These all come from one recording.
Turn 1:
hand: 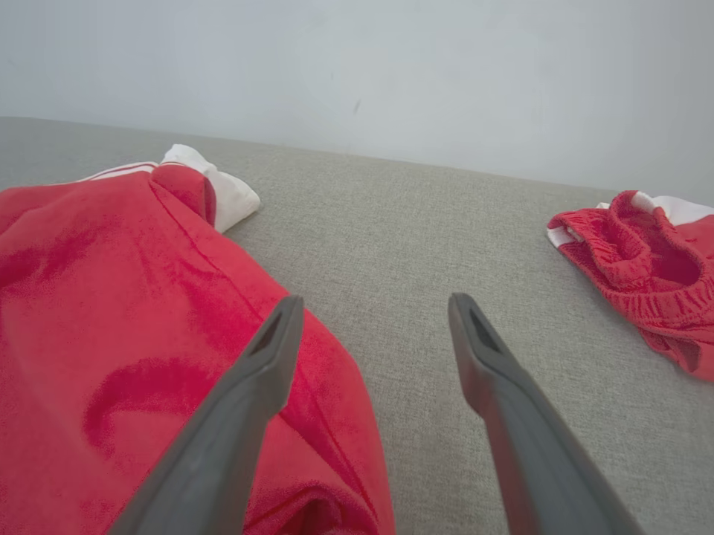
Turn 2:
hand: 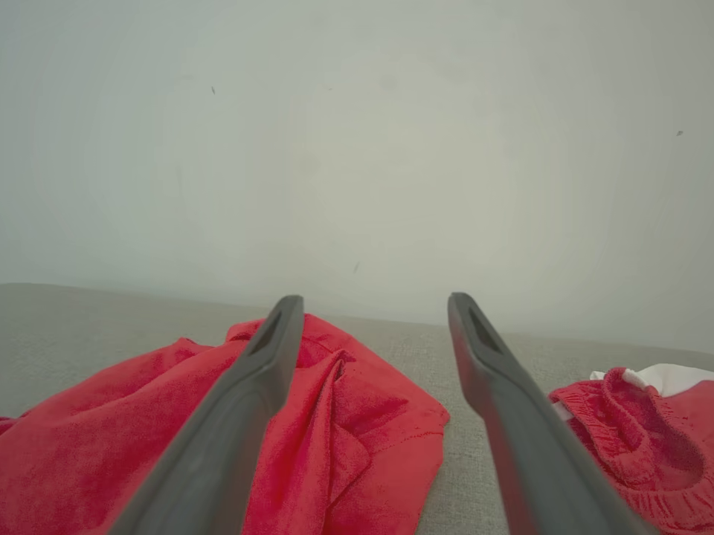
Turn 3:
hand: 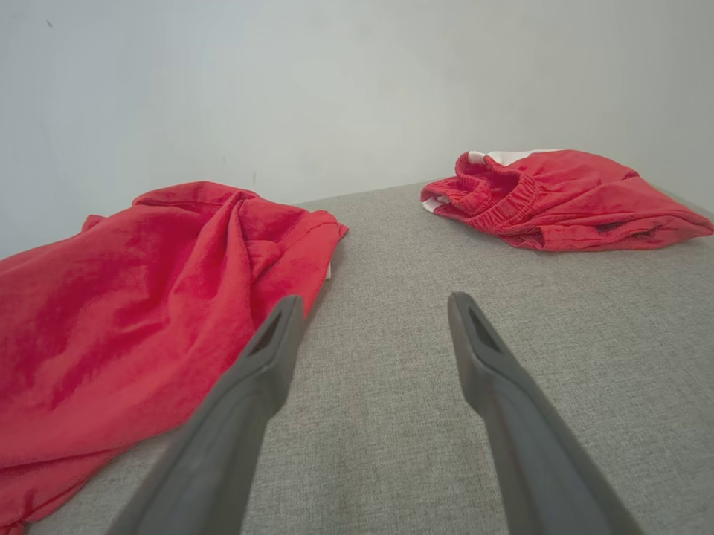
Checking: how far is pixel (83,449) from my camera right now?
roughly 173 mm
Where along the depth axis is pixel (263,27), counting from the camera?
roughly 498 mm
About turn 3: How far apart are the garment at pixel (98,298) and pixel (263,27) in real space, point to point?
roughly 419 mm
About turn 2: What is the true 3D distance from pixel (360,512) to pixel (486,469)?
roughly 93 mm
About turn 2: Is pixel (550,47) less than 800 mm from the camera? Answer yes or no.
yes
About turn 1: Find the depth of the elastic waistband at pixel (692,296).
roughly 172 mm
